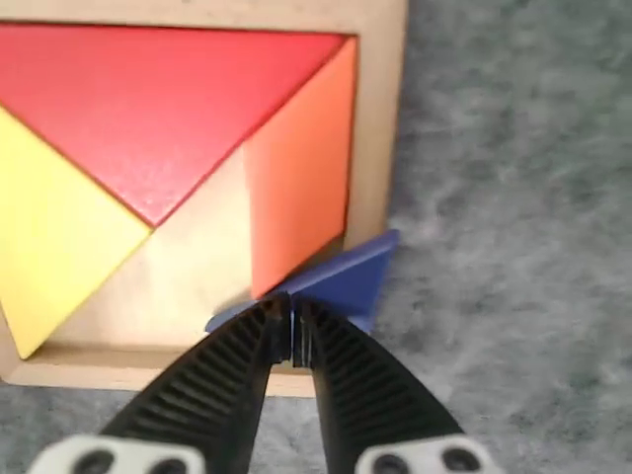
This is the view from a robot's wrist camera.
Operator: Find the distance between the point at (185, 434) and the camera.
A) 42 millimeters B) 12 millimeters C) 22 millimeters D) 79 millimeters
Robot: D
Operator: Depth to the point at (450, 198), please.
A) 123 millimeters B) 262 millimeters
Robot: A
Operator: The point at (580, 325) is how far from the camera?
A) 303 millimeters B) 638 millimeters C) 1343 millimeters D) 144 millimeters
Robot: D
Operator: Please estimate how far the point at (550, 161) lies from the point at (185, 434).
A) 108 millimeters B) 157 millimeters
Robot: A
